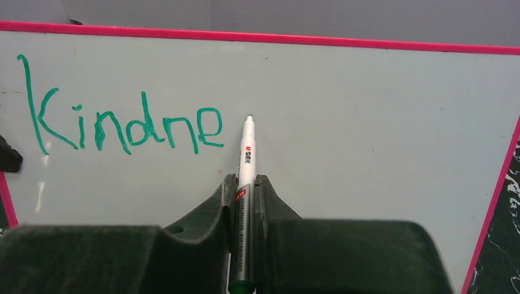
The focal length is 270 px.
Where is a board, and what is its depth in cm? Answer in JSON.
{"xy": [387, 116], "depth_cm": 20.7}
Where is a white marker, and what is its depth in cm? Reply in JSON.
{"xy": [241, 278], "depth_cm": 8.6}
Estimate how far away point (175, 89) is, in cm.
18.3
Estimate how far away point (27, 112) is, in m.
0.18
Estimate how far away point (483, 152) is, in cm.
22.8
